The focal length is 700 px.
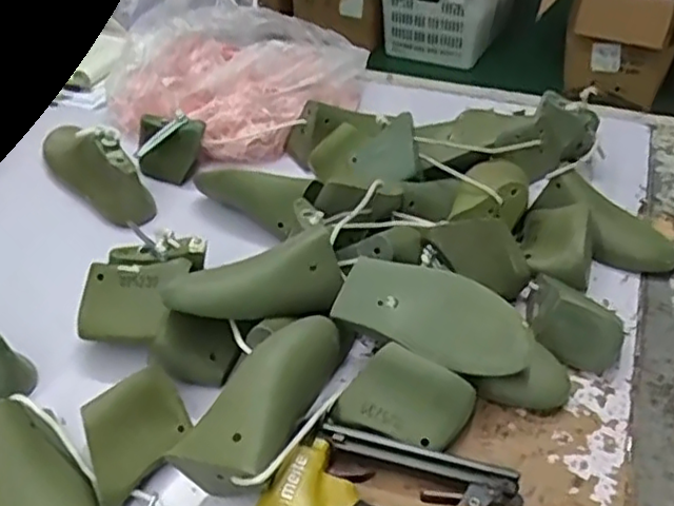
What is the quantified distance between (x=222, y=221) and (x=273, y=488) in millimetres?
429

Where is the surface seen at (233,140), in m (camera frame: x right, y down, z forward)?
(-0.142, -0.153, 0.955)

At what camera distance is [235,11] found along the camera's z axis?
1.133m

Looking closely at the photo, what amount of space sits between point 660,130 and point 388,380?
68.0cm

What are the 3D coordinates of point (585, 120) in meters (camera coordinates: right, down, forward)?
(0.319, -0.170, 0.900)

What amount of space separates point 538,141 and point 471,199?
0.183 meters

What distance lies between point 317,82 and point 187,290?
0.466m

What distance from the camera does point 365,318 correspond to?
643 millimetres

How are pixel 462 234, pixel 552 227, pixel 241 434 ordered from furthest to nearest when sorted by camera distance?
pixel 552 227
pixel 462 234
pixel 241 434

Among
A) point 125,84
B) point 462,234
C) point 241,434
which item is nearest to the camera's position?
point 241,434

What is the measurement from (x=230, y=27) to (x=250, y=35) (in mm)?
35

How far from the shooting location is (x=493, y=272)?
730 mm

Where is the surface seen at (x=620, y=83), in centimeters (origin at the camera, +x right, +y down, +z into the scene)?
(109.4, -65.2, 269.4)

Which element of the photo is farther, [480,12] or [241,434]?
[480,12]

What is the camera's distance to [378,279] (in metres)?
0.653

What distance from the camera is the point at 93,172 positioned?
869 mm

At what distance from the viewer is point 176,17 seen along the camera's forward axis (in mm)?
1100

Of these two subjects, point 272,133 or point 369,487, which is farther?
point 272,133

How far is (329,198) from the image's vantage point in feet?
2.605

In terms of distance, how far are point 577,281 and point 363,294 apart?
10.00 inches

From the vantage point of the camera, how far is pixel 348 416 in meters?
0.615

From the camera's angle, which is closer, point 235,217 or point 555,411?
point 555,411

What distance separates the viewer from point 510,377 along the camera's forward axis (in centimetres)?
63.3
